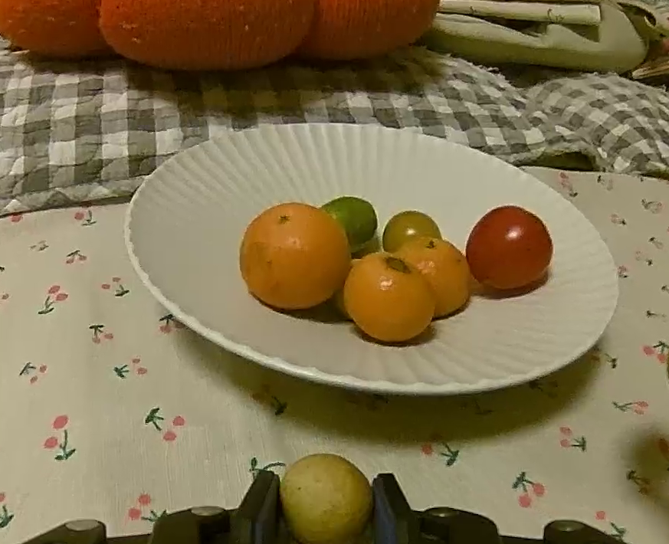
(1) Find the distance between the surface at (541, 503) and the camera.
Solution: Roughly 6.6 inches.
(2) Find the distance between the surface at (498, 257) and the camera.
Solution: Roughly 9.0 inches.
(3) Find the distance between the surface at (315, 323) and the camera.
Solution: Roughly 8.3 inches.
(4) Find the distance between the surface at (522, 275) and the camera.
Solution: Roughly 9.0 inches.
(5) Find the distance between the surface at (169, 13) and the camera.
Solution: Roughly 11.1 inches.
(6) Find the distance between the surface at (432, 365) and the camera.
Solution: Roughly 7.0 inches.
